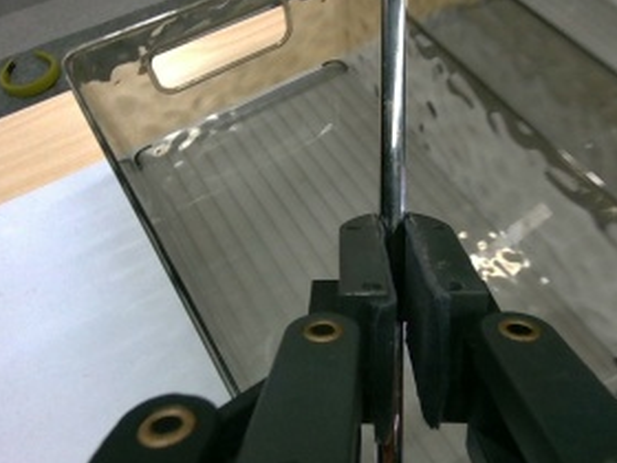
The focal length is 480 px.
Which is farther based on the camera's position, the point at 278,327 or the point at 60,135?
the point at 60,135

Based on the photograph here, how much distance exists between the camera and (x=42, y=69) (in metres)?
1.406

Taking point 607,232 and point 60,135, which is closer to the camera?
point 607,232

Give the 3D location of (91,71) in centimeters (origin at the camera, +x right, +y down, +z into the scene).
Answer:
(-10.7, -8.0, 24.4)

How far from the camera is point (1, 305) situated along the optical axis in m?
0.259

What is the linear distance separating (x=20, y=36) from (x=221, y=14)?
1555 millimetres

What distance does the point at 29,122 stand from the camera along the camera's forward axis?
1.146 feet

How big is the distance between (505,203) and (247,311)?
13.9 centimetres

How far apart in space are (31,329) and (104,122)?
11.0cm

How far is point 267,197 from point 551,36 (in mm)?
168

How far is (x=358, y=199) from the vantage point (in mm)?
266

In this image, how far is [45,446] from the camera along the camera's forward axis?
0.726 feet

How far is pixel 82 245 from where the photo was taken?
0.891ft

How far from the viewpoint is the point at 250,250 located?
257mm

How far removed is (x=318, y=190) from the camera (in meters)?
0.272

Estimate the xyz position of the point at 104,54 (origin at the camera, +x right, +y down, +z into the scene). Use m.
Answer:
(-0.100, -0.088, 0.242)

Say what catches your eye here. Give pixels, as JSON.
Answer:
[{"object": "thin metal rod", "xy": [393, 89]}]

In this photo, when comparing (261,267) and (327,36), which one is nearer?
(261,267)
